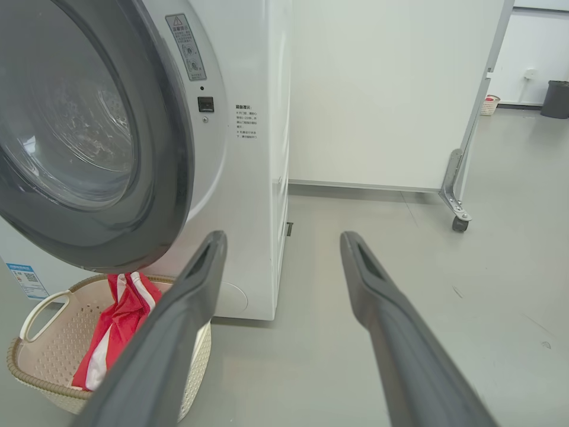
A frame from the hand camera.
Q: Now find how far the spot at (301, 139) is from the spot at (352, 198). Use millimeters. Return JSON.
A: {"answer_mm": 329}
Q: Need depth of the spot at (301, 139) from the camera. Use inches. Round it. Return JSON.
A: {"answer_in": 41}
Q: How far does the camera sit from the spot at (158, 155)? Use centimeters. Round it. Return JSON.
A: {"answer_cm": 32}
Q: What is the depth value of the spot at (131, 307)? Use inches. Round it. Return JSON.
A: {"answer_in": 19}
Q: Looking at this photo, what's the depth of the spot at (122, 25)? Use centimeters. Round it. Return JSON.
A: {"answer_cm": 27}
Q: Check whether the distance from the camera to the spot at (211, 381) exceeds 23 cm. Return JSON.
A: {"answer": true}
